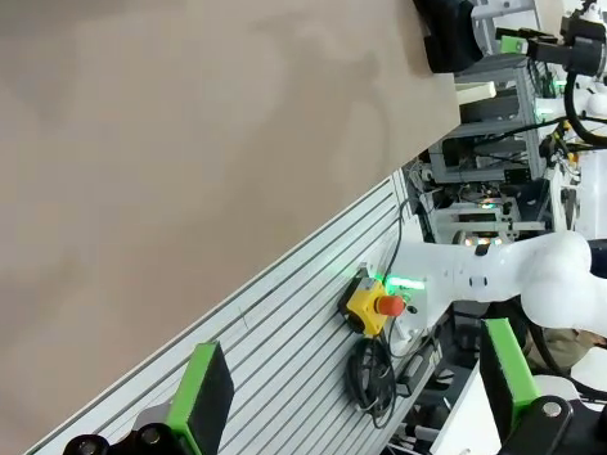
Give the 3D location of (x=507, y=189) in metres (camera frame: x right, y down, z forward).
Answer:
(1.275, -0.234, 2.744)

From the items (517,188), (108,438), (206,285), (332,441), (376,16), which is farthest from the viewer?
(517,188)

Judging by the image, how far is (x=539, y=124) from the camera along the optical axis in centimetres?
216.5

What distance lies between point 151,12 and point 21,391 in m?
0.33

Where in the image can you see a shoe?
[440,5]

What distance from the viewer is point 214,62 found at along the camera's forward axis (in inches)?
17.24

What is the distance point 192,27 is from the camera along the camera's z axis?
414mm

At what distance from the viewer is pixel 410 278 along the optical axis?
0.90 metres

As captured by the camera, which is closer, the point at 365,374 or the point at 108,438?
the point at 108,438

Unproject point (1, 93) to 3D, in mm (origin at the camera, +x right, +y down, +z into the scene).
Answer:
(-222, -94, 282)

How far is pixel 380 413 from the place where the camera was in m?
0.89

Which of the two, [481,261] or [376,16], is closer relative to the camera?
[376,16]

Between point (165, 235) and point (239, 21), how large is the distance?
0.24m

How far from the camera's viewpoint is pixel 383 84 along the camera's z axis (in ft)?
2.27

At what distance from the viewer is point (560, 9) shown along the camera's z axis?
7.762 ft

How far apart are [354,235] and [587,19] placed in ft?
1.84

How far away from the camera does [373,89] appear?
66.9 cm

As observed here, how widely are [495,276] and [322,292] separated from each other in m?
0.32
